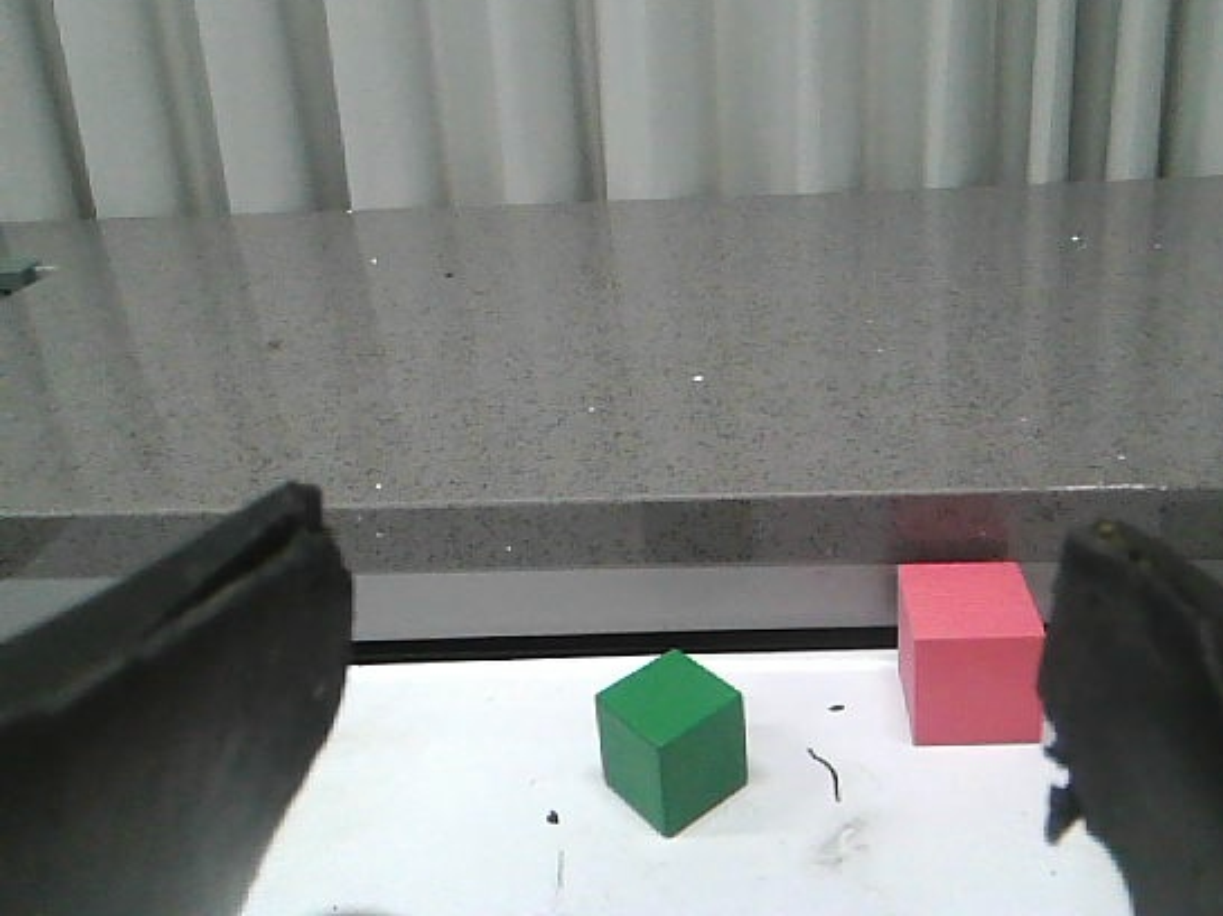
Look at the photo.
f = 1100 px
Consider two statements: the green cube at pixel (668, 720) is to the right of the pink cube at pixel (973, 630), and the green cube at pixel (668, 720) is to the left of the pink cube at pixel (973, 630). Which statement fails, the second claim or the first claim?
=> The first claim.
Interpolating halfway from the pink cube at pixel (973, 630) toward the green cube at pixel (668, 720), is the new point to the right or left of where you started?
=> Left.
